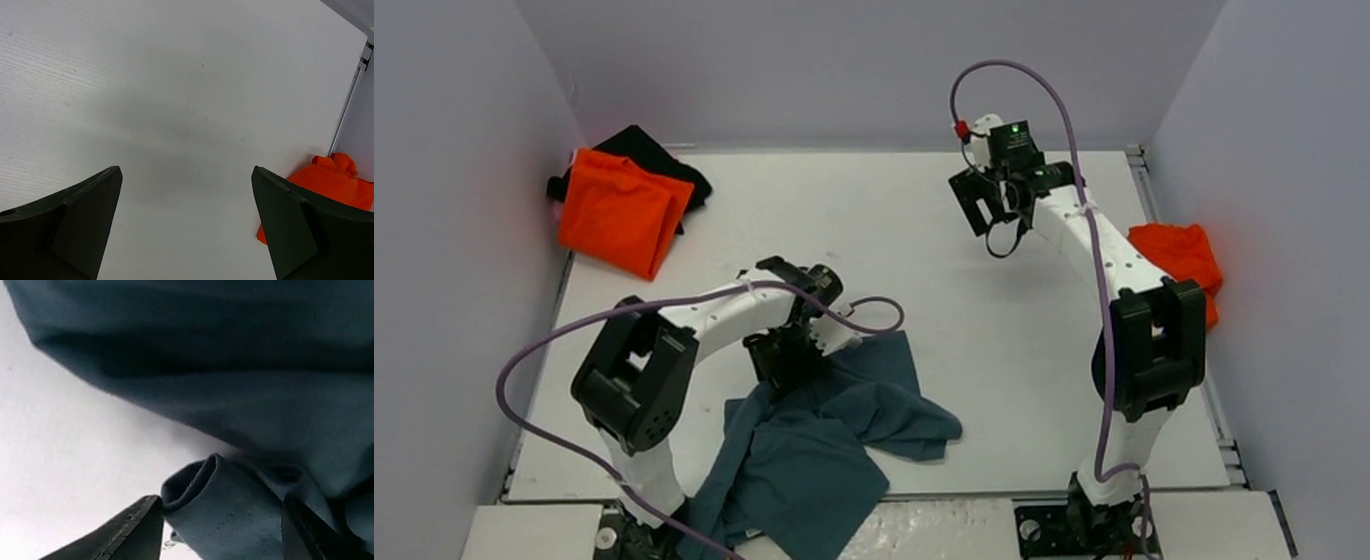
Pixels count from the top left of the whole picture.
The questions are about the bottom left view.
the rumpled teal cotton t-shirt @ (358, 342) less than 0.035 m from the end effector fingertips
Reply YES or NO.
NO

